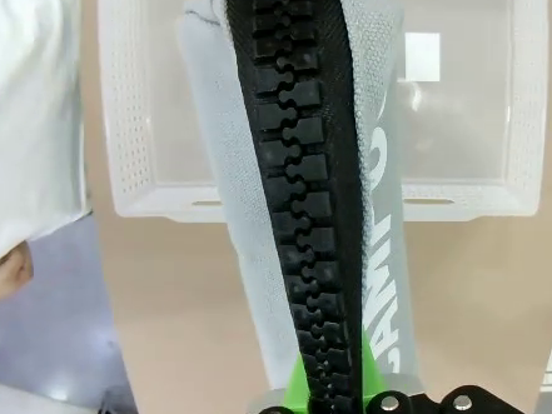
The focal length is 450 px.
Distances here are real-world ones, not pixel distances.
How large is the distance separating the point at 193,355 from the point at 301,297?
540mm

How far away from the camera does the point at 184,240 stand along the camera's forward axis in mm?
545

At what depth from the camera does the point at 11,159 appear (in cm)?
49.5

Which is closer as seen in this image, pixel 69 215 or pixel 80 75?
pixel 80 75

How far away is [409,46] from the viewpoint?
0.430 meters

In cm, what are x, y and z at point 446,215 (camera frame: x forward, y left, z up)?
(40.2, -15.8, -0.7)

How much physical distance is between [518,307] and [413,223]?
6.95 inches

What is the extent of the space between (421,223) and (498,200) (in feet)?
0.325

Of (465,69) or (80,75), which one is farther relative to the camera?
(80,75)

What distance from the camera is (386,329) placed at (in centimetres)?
16.0

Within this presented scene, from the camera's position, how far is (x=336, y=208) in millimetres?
93

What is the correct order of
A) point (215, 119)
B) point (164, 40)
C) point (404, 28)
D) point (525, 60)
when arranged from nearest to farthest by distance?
1. point (215, 119)
2. point (525, 60)
3. point (404, 28)
4. point (164, 40)

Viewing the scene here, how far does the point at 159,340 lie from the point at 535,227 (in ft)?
1.659

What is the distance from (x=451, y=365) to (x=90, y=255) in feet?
4.765

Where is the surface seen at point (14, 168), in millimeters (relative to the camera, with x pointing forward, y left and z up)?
(501, 326, 51)

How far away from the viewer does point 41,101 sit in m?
0.515

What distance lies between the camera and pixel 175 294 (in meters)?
0.570

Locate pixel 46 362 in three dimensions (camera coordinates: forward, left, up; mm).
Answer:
(1909, 1117, -721)

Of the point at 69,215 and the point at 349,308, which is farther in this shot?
the point at 69,215

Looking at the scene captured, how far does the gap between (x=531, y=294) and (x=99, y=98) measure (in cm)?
57.2

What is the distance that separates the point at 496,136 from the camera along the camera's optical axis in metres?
0.439

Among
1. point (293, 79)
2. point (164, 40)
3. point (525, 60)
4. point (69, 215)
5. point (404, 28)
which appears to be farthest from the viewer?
point (69, 215)

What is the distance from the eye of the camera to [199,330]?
1.905 feet
